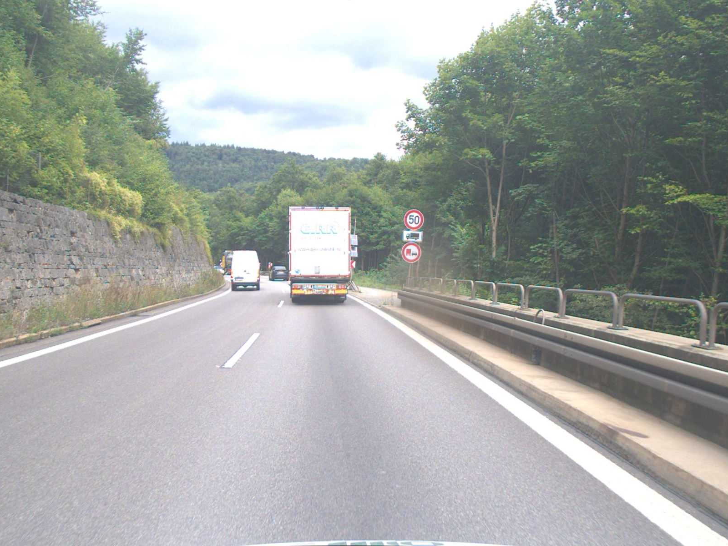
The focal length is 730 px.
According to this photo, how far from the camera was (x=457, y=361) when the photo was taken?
12.4m

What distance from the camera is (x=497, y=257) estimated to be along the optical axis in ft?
97.6

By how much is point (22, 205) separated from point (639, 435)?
56.1 ft

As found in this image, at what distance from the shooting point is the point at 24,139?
2109 cm

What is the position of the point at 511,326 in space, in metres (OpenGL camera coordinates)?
(2.51, -0.86, -12.57)

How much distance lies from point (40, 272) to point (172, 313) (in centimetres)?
672

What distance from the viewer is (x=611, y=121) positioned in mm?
23860

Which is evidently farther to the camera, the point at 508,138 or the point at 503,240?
the point at 503,240

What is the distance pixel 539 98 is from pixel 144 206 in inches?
833

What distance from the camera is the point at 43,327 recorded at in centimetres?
1598

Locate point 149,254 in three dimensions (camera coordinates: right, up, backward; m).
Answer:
(-9.79, 0.82, -33.23)

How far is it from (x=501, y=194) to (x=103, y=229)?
1670cm

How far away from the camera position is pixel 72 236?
22612 millimetres

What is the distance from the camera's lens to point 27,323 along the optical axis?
1582 cm

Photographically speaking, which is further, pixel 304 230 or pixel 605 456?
pixel 304 230

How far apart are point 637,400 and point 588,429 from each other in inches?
37.3

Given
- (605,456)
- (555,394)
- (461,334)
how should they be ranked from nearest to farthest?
(605,456)
(555,394)
(461,334)

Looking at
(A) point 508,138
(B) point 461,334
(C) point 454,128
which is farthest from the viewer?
(C) point 454,128

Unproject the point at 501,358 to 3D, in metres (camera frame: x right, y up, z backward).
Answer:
(2.11, -1.25, -11.32)

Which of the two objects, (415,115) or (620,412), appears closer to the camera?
(620,412)

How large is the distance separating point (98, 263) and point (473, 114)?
1593 centimetres

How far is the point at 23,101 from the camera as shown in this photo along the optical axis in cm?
1996

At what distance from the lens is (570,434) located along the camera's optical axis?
7.02 metres
